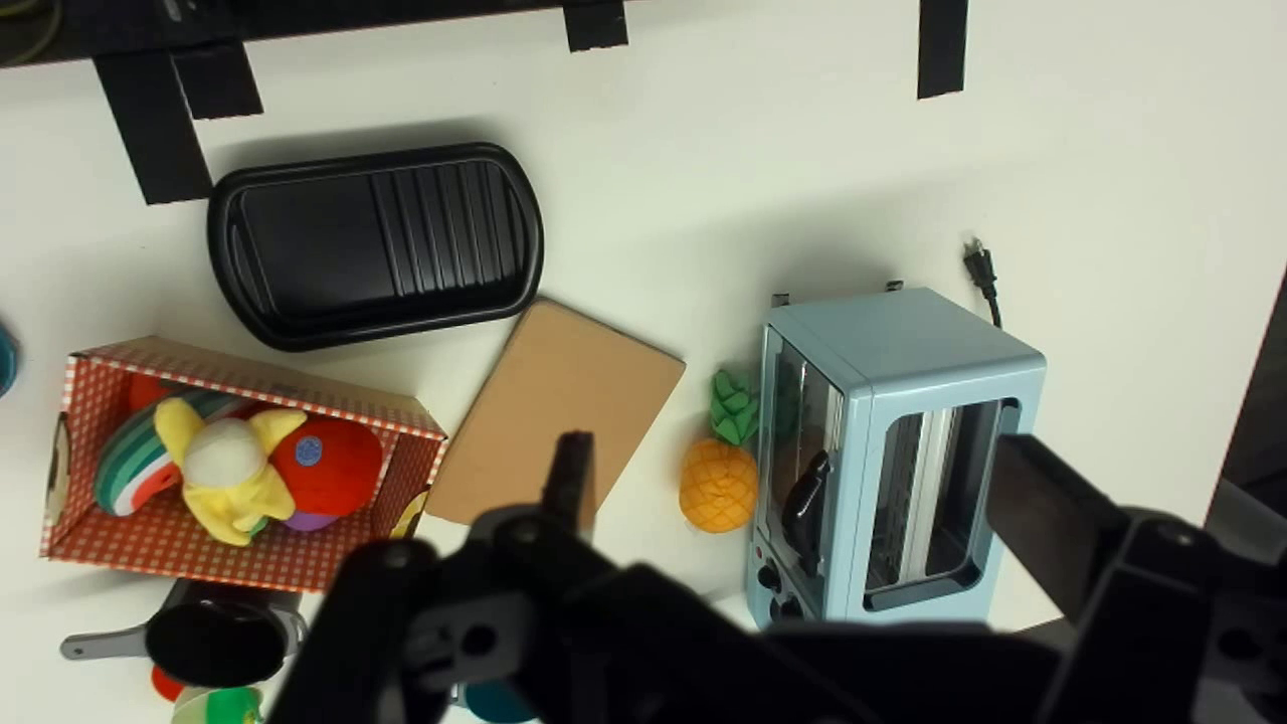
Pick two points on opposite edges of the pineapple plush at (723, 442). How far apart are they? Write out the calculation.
True span: about 16.3 cm
Endpoints: (714, 532), (730, 375)
Span in pixels = sqrt((730 - 714)^2 + (532 - 375)^2) = 158 px
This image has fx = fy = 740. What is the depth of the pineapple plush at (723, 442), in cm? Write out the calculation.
Distance = focal length * true span / span in pixels = 740 * 16.3 / 158 = 76.3 cm
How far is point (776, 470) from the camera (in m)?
0.787
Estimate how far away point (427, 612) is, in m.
0.104
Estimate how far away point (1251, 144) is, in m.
0.849
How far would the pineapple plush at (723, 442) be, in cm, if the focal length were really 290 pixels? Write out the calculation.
Distance = focal length * true span / span in pixels = 290 * 16.3 / 158 = 29.9 cm
